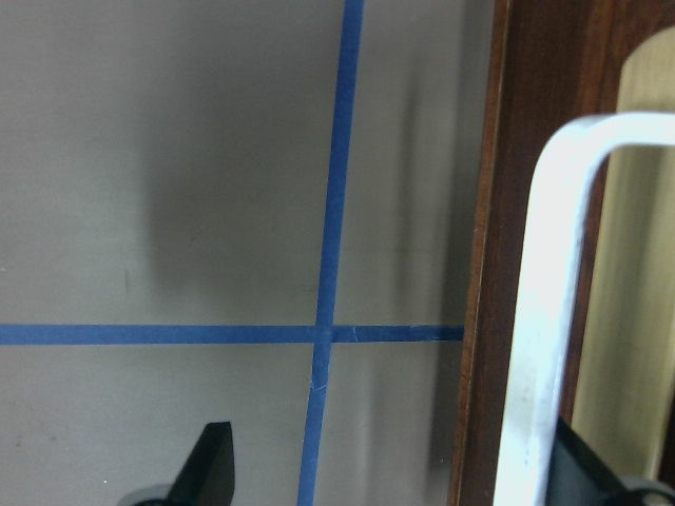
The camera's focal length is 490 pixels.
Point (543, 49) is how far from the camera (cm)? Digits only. 22.7
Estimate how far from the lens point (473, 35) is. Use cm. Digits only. 26.2
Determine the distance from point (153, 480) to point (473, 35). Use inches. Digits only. 11.5
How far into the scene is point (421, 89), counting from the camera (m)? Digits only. 0.260
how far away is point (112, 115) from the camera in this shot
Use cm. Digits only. 21.9
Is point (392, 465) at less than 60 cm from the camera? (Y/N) Y
